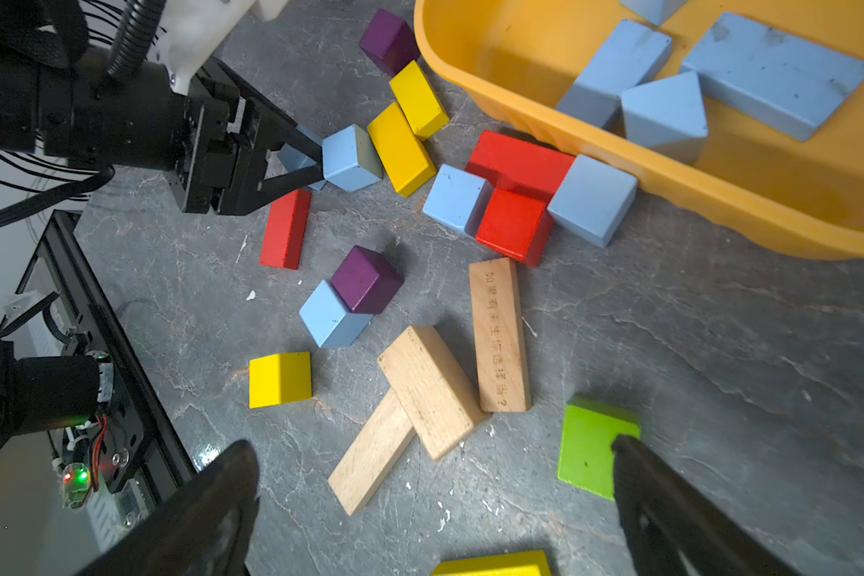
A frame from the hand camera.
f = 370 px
**Question:** Is it true or false that the yellow block at [403, 154] lies on the side of the blue brick at [592, 201] opposite the left?
**Answer:** False

**Question:** Is the gripper's horizontal pixel coordinate smaller or larger than the blue brick at [592, 201]'s, when x is measured from the right edge of the camera image?
**Answer:** Larger

**Question:** Which side of the frame, left or right, would you cut away to lose the yellow block at [403, 154] while keeping the blue building block at [767, 72]?
**Answer:** Left

**Question:** Which way should the camera pan to push the blue building block at [767, 72] further from the centre of the view, left or right?
**Answer:** Left

**Question:** If the camera focused exactly on the yellow block at [403, 154], would the blue building block at [767, 72] be blurred because it lies behind the focus or in front of the focus?
**Answer:** In front of the focus

**Question:** If someone denied that the blue building block at [767, 72] is nearer the camera than the yellow block at [403, 154], would they be right or wrong?
**Answer:** Wrong

